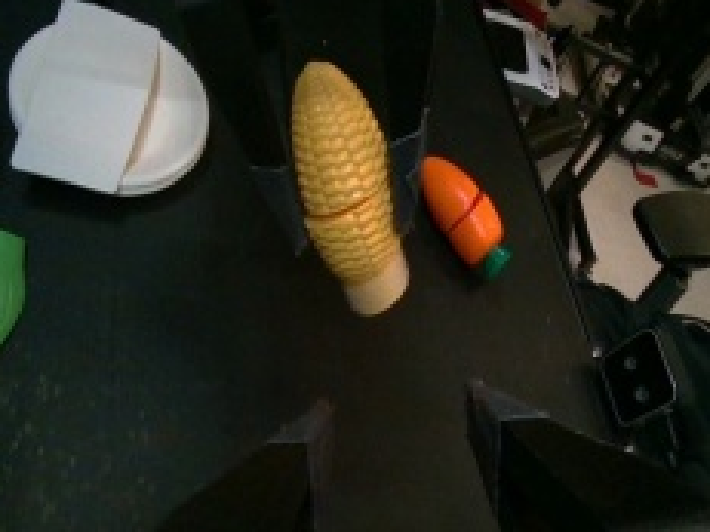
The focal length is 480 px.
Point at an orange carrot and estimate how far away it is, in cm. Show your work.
Location: (459, 210)
Edge pixels: (438, 227), (490, 201)
Size in pixels = √((490 − 438)² + (227 − 201)²) = 58 px
True size ≈ 3.9 cm
Distance from the camera = focal length × true size ÷ size in pixels = 480 × 3.9 ÷ 58 = 32.3 cm
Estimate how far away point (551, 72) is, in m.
0.780
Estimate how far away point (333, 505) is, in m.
0.250
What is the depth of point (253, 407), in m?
0.251
